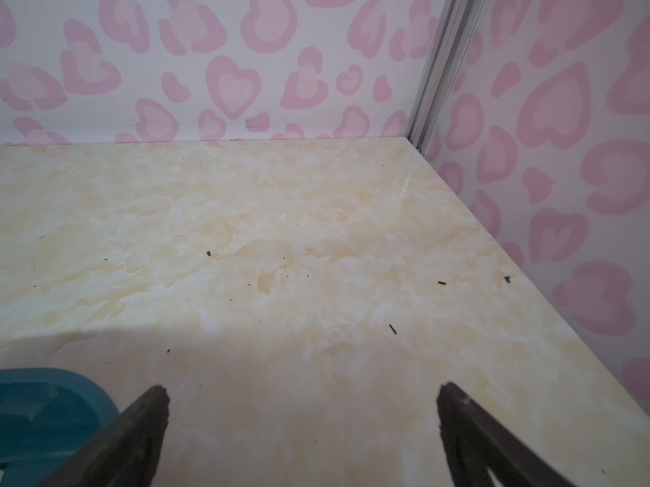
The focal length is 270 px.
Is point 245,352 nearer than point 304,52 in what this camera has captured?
Yes

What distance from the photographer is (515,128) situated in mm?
337

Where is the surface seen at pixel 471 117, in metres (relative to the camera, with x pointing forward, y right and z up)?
(0.394, 0.198, 0.161)

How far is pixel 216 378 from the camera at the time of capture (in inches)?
6.79

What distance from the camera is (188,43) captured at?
329 mm

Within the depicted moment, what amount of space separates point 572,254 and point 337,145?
292mm

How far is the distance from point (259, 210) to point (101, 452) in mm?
242

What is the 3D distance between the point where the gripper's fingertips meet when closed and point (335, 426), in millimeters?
90

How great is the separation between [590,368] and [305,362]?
0.207 metres

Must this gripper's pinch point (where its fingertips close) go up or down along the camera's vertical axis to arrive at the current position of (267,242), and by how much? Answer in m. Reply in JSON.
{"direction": "up", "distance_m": 0.052}

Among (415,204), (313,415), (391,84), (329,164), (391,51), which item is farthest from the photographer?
(391,84)

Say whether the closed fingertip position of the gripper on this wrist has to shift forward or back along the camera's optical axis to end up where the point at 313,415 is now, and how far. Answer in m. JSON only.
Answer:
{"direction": "forward", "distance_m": 0.073}

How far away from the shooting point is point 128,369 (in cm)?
16.8

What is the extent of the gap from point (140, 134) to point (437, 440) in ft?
1.562

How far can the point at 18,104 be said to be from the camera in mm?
319

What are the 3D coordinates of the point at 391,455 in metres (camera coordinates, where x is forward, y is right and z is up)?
(0.160, 0.037, -0.114)

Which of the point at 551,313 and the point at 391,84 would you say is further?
the point at 391,84

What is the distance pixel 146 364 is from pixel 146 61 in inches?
13.76

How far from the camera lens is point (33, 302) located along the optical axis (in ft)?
0.614

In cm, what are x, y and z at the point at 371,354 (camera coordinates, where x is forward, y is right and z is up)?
(19.9, 3.2, -7.4)

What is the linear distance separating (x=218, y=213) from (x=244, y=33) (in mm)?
228

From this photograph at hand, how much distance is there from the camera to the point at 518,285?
10.27 inches

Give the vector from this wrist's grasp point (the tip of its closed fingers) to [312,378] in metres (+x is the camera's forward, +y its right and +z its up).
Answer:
(0.088, 0.000, -0.034)

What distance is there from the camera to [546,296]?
317 millimetres

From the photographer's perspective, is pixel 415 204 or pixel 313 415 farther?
pixel 415 204

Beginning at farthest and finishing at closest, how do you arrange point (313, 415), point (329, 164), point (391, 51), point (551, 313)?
point (391, 51) → point (329, 164) → point (551, 313) → point (313, 415)

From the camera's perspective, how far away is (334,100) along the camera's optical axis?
1.379 ft
